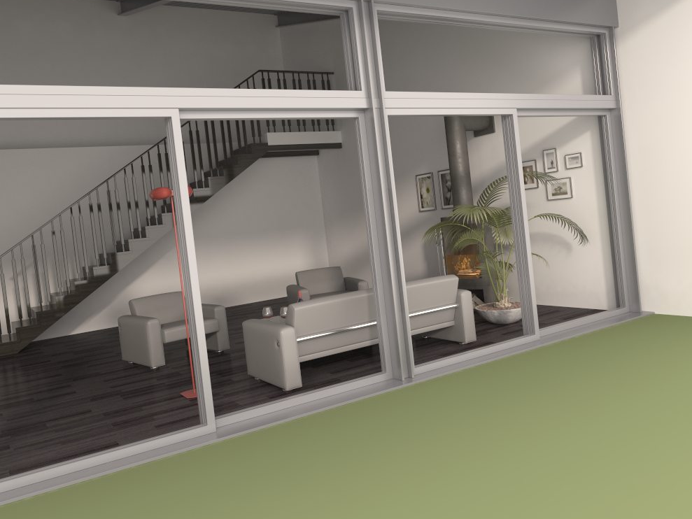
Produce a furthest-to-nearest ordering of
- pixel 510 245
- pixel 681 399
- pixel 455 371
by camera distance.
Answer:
pixel 510 245 → pixel 455 371 → pixel 681 399

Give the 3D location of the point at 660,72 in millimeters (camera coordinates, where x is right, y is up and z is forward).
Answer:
(3174, 1891, 6193)

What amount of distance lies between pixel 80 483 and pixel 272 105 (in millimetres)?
2742

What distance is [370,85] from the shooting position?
4856 millimetres

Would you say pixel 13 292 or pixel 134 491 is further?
pixel 13 292

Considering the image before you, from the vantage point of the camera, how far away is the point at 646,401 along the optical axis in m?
3.97

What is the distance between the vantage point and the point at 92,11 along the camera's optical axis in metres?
11.1

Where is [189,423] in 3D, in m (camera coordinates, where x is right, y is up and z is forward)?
(-1.14, -1.20, 4.58)

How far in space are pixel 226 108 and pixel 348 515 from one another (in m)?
2.78

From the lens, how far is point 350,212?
1151cm

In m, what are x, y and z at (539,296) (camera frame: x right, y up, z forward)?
(2.47, -0.48, 7.94)

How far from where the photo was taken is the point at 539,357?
5357 millimetres

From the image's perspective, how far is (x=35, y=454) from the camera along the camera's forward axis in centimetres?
426

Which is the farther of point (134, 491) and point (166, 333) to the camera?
point (166, 333)

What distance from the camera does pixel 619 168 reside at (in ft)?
21.7

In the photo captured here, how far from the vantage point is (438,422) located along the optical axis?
158 inches

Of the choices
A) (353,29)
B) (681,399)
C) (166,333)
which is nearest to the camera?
(681,399)

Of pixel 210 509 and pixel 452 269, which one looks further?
pixel 452 269

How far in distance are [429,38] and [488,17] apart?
11.9 ft

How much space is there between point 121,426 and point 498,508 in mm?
3031

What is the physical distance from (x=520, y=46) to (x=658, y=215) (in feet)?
8.99

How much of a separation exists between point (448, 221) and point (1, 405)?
16.0 feet

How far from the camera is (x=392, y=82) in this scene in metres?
9.94
